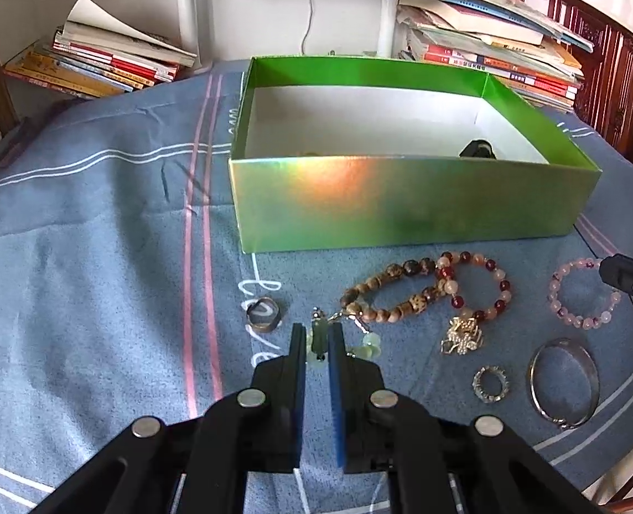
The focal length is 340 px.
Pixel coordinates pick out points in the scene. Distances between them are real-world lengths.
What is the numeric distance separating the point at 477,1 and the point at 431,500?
0.50 metres

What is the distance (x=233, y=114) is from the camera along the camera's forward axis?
359 mm

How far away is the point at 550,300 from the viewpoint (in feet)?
0.67

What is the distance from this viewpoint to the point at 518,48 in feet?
1.19

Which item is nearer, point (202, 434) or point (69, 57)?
point (202, 434)

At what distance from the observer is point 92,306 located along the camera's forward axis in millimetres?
187

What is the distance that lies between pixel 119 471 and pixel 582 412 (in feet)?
0.76

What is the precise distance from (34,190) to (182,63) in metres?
0.28

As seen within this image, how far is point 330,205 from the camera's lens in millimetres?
195

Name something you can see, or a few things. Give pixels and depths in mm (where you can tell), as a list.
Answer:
- silver bangle (563, 382)
- gold charm (463, 337): 170 mm
- pale green pendant (317, 342)
- grey ring (263, 313)
- brown bead bracelet (389, 295)
- sparkly ring (491, 384)

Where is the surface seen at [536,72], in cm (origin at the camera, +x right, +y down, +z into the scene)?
(35.0, -28.8, 39.4)

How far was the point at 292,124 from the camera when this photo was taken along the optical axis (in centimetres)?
34.1

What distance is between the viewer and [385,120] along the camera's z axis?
35.7cm

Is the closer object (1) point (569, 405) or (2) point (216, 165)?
(1) point (569, 405)

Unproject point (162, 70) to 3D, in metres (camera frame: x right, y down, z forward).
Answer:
(-0.228, -0.274, 0.412)

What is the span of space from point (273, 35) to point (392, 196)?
20.59 inches

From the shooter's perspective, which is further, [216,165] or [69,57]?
[69,57]

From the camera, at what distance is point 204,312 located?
19.1cm
